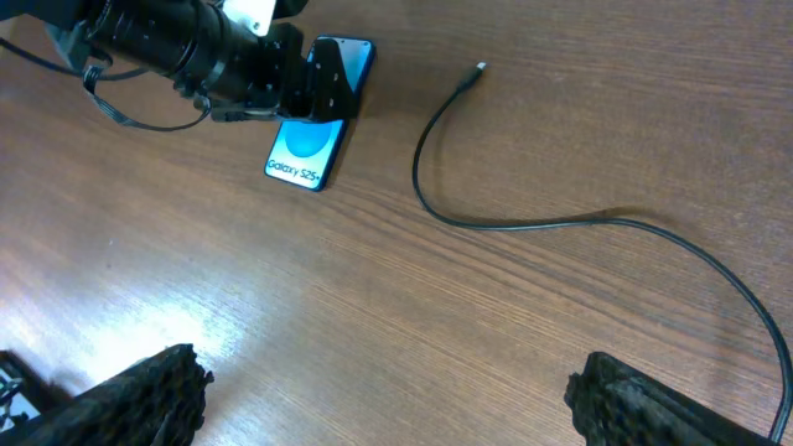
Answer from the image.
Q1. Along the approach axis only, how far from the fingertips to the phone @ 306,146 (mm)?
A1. 317 millimetres

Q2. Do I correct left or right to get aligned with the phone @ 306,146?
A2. left

